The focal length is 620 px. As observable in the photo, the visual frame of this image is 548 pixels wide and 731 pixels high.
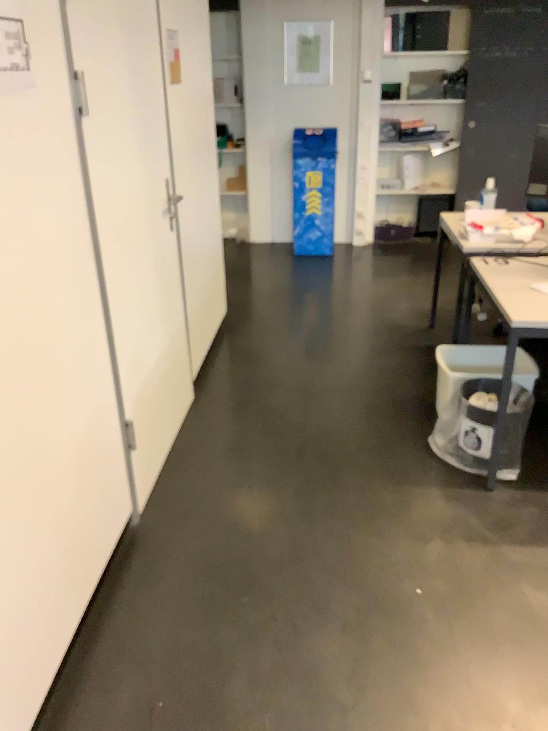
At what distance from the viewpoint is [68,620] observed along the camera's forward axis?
5.71 ft

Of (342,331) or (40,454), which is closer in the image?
(40,454)

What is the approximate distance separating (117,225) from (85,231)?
28cm

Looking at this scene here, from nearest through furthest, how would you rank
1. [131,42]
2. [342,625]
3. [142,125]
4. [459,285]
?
[342,625] → [131,42] → [142,125] → [459,285]

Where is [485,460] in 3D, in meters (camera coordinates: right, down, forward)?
(0.87, 0.42, 2.53)

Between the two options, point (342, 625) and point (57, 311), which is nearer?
point (57, 311)

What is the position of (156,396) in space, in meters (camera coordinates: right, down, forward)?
(-0.49, 0.17, 2.62)

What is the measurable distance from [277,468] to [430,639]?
1.01m

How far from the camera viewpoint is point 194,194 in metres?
3.36

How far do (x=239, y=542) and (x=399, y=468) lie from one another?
2.59 feet

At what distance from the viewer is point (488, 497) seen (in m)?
2.43

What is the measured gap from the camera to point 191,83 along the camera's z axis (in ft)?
10.7

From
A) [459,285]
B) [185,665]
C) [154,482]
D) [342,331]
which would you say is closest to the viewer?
[185,665]

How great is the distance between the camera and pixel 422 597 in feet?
6.49

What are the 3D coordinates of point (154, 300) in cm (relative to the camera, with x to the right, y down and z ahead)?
(-49, -24, 256)

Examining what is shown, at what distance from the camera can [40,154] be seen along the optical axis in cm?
155

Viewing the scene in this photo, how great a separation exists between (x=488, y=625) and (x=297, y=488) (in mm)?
901

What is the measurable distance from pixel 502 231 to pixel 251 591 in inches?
89.6

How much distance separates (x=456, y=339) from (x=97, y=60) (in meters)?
2.02

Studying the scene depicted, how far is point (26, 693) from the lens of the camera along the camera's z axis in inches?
61.3

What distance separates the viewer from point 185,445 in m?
2.83

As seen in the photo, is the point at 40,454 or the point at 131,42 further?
the point at 131,42

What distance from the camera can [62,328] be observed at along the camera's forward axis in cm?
169
